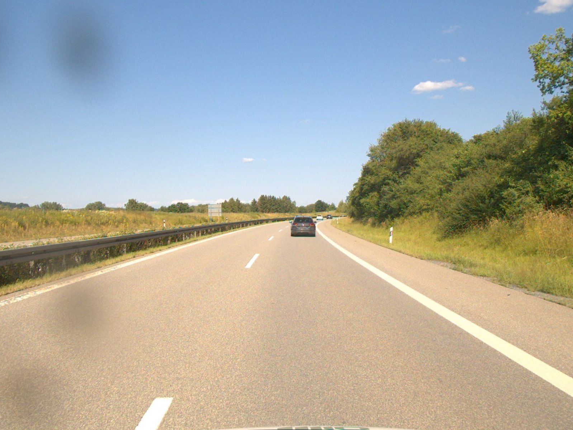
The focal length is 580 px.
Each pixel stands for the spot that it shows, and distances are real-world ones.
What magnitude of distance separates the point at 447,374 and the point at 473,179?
2994 cm

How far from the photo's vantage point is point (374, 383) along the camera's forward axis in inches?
209

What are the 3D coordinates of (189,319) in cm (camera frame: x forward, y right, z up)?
(839, -140, -144)

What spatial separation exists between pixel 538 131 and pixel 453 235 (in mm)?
6694

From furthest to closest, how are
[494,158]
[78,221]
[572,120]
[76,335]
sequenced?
[78,221] > [494,158] > [572,120] > [76,335]

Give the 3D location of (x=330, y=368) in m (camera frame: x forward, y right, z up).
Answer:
(5.88, 0.45, -1.48)

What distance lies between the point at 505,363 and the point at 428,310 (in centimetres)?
331

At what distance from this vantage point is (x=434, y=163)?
4697cm

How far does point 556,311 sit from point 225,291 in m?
5.99

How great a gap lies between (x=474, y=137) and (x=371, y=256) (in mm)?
21861

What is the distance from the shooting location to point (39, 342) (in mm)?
6755

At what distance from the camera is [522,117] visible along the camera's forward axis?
34.7 meters

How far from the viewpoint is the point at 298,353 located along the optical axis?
253 inches

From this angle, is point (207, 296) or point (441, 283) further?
point (441, 283)

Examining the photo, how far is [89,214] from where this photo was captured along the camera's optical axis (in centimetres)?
7031

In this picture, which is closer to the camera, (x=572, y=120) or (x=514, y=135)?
(x=572, y=120)

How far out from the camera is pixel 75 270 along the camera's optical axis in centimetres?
1484

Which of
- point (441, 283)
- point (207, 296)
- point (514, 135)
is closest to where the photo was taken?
point (207, 296)

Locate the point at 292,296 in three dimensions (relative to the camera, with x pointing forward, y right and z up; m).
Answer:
(10.99, 0.12, -1.47)

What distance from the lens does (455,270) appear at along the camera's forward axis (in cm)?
1622

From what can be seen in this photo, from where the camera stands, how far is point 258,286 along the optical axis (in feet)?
40.5

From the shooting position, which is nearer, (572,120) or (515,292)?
(515,292)

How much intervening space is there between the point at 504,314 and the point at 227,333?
454 cm
